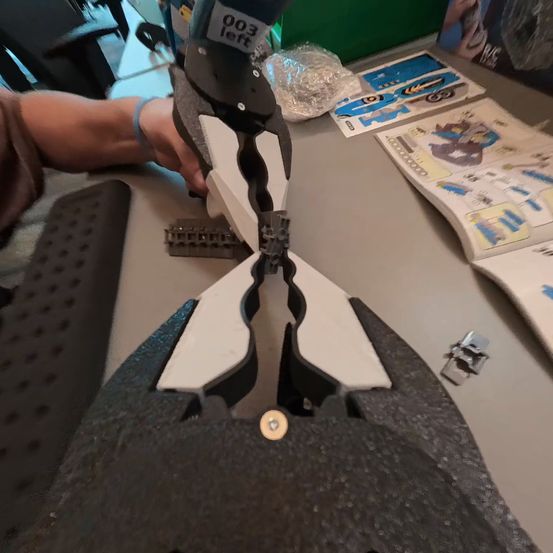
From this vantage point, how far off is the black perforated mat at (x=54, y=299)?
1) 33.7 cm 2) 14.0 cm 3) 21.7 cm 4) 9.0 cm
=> 3) 21.7 cm
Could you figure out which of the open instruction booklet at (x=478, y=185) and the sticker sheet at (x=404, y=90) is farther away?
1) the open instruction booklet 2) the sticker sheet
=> 2) the sticker sheet
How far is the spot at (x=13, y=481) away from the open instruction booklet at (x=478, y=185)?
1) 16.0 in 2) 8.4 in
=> 1) 16.0 in
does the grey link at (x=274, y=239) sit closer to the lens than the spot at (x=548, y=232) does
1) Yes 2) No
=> 1) Yes
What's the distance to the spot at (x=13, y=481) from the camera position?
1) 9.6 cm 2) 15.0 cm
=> 2) 15.0 cm
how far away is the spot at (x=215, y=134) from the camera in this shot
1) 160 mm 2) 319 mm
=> 1) 160 mm
